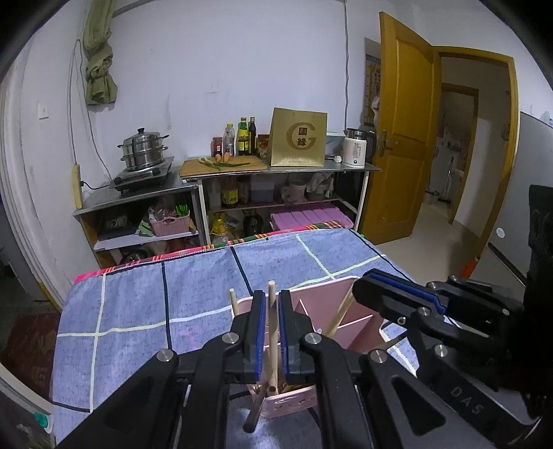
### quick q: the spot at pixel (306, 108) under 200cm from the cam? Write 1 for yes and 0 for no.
1

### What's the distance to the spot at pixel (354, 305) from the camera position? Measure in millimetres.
231mm

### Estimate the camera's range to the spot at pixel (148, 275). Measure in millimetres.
390mm

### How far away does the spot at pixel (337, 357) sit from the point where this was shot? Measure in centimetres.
6.6cm

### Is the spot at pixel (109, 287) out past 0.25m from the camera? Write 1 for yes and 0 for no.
1

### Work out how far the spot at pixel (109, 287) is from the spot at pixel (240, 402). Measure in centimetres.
36.0cm

